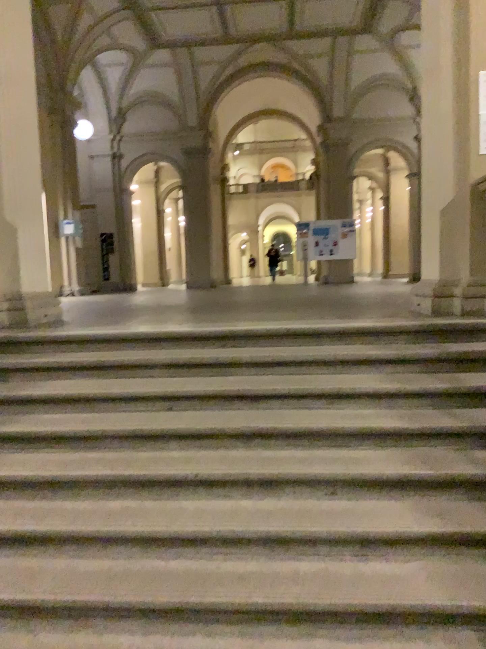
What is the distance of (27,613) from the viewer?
2521 millimetres

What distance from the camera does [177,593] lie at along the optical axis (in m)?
2.23

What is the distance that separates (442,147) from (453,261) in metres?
0.91

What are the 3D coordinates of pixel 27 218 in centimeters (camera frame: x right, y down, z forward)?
(-189, -87, 473)

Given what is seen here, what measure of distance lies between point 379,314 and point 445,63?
2043 millimetres

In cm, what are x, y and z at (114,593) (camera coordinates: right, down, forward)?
(-54, 115, 225)

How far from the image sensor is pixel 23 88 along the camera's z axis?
473 centimetres

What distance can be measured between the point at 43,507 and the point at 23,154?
331 centimetres

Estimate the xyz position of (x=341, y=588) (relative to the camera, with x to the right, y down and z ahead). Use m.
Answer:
(0.40, 1.09, 2.16)

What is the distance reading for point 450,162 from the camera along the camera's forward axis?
13.9ft

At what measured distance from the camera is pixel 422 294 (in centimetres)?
430

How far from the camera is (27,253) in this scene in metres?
4.78

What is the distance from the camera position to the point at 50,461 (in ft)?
9.28

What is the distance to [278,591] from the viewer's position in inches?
85.7

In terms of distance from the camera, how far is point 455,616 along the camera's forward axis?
7.05 ft
